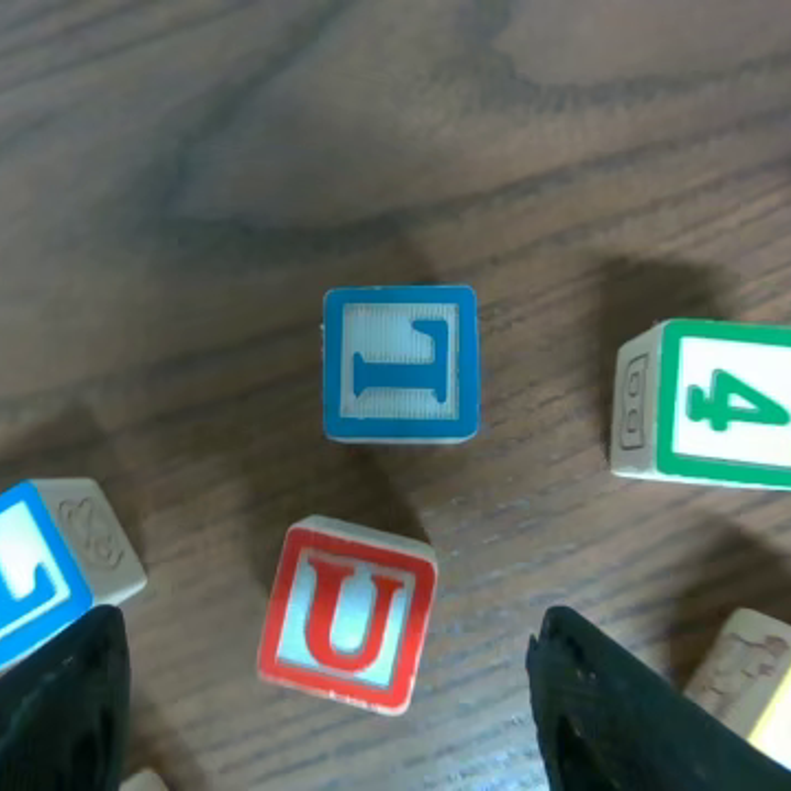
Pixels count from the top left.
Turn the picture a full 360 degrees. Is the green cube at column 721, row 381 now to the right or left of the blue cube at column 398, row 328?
right
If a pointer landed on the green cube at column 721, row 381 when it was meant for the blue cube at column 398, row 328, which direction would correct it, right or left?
left
